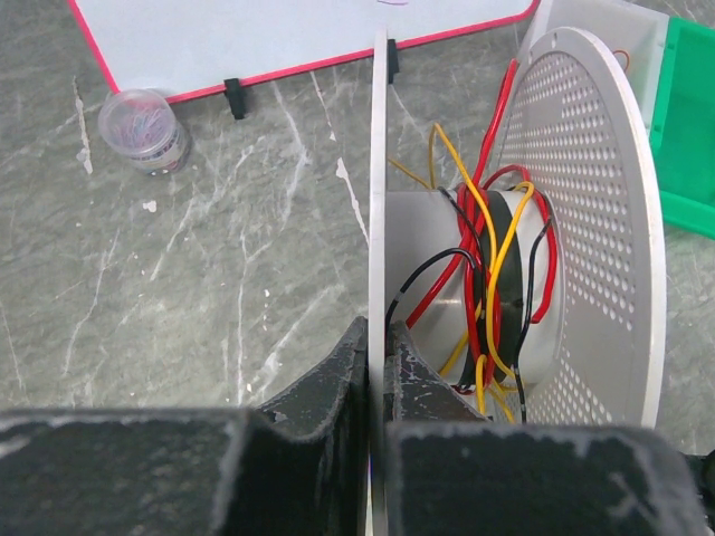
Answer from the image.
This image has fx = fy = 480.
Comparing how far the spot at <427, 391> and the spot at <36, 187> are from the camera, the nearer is the spot at <427, 391>.
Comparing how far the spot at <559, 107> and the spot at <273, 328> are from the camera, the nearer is the spot at <559, 107>.
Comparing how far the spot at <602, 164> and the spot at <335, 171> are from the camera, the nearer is the spot at <602, 164>.
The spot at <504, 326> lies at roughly 6.0 inches from the camera.
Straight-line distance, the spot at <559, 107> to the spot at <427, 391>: 4.6 inches.
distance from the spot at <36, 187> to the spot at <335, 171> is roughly 10.7 inches
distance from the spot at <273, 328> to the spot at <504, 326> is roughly 12.1 inches
